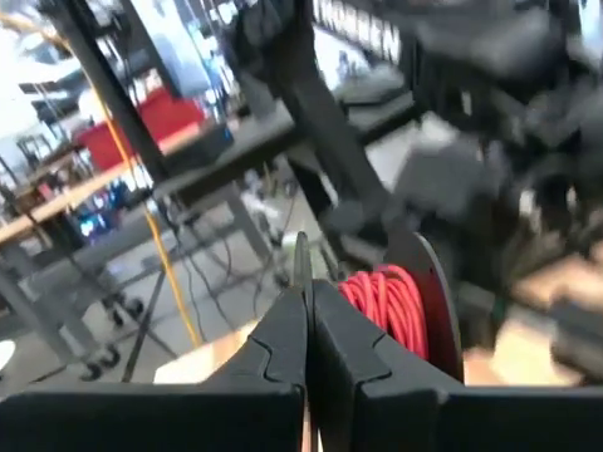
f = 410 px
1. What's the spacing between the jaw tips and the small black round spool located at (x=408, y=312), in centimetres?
The gap is 2.8 cm.
